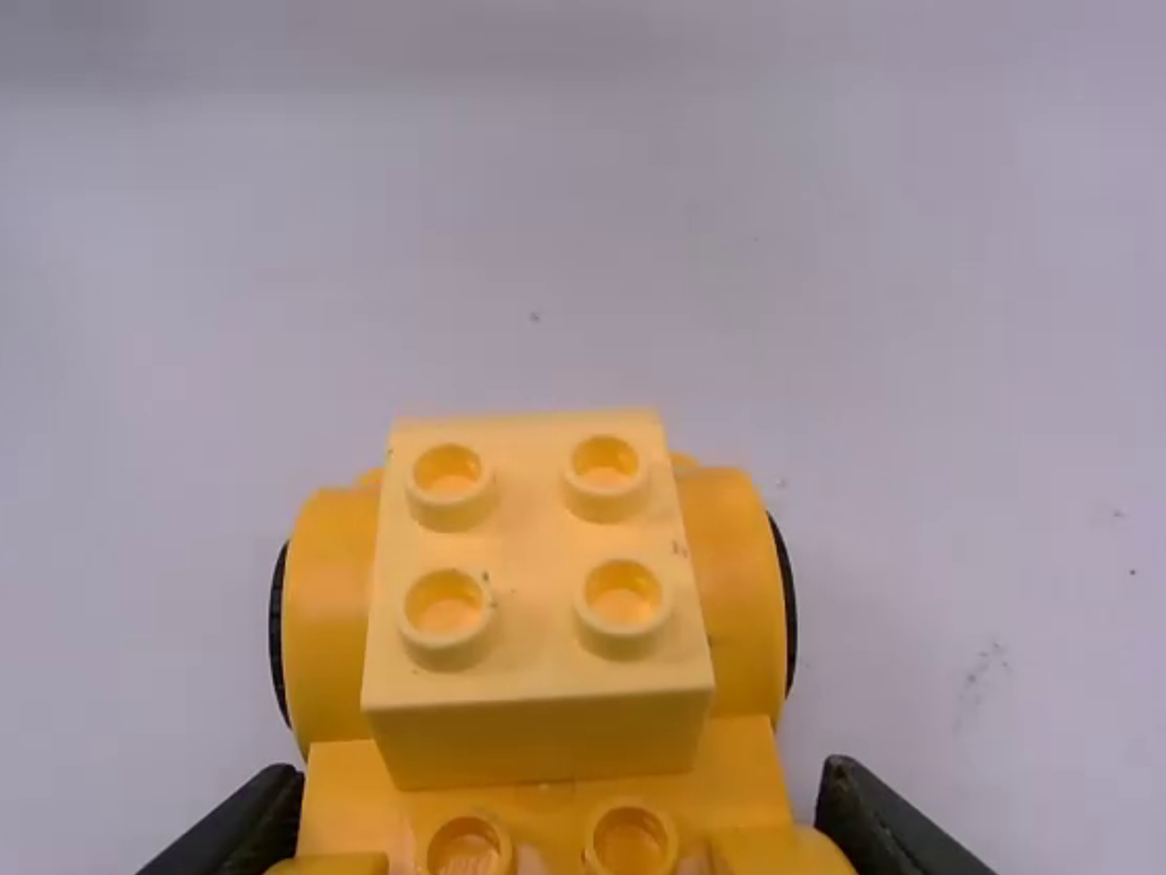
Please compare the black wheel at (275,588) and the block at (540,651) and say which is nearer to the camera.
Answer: block
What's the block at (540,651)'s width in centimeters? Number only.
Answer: 3.1
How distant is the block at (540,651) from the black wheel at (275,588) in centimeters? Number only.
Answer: 3.9
